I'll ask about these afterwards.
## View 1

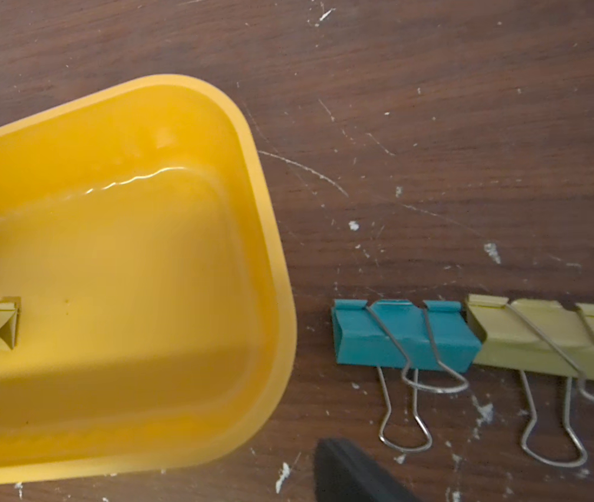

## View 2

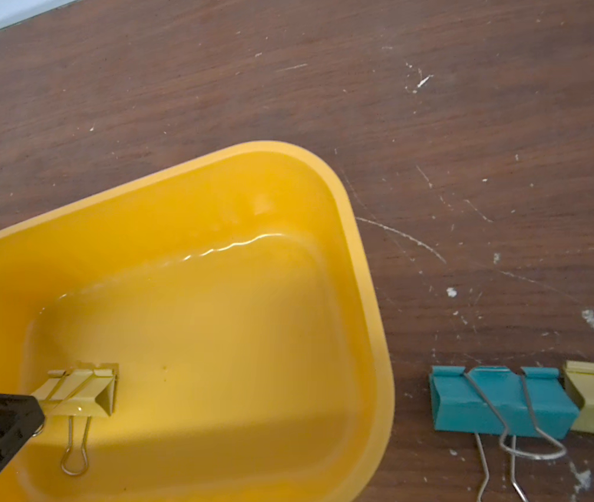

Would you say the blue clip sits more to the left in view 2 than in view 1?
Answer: No
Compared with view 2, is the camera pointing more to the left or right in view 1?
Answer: Right
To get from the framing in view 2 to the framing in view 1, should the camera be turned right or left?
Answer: Right
